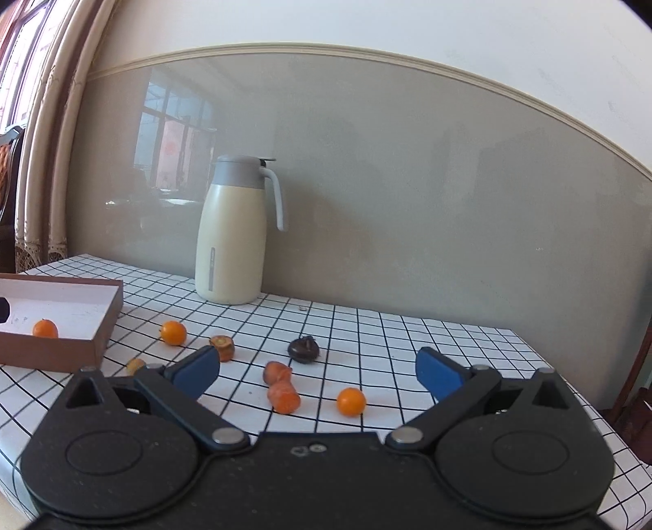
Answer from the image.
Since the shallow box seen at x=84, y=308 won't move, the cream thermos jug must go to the left in the image to meet it.
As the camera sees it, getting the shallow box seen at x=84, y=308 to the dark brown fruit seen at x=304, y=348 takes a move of 37.9 cm to the right, 4.2 cm down and 0.2 cm back.
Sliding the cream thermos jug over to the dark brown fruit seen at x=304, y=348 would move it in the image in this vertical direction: down.
